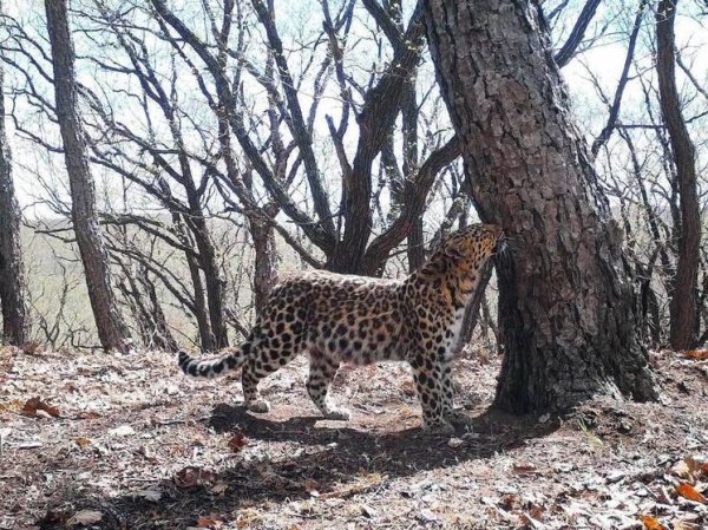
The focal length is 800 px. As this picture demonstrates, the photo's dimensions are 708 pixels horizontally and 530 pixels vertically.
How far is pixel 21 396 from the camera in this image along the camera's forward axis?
7676mm

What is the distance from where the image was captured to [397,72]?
10.7 m

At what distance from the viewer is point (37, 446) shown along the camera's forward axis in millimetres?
6027

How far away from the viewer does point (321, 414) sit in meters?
7.69

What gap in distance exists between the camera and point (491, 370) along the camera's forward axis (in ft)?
30.7

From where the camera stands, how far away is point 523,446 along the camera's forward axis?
5.91 m

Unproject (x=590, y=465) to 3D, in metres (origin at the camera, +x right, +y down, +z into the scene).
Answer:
(1.58, 1.34, 5.38)

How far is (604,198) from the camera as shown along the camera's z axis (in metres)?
6.62

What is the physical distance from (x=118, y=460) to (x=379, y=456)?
1.92 meters

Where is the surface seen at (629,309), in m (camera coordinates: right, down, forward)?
(2.23, 0.36, 6.51)

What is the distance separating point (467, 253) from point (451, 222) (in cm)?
997

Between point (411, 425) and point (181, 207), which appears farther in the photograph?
point (181, 207)

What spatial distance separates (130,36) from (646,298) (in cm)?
1279

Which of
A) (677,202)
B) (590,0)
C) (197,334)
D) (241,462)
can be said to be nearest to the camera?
(241,462)

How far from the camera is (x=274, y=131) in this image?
56.7 feet

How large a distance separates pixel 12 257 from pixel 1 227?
0.50 meters

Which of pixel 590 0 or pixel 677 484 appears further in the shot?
pixel 590 0

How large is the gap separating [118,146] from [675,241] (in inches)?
501

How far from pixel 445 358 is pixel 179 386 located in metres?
3.02

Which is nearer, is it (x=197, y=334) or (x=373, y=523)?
(x=373, y=523)

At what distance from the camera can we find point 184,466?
224 inches

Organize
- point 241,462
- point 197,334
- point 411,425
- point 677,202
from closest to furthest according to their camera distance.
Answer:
1. point 241,462
2. point 411,425
3. point 677,202
4. point 197,334

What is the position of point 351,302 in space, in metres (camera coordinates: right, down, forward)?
(-0.03, 0.35, 7.49)
